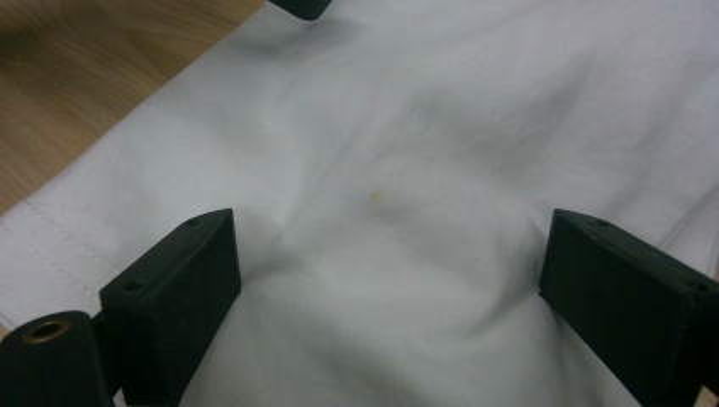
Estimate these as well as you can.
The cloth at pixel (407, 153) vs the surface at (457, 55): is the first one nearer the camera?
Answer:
yes
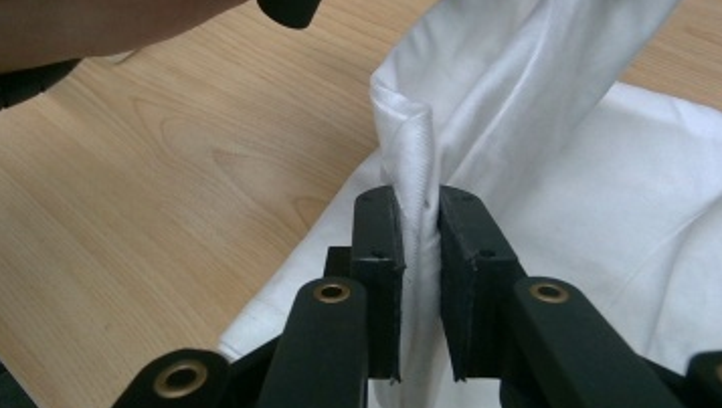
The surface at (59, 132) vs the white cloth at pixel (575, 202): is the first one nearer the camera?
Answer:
no
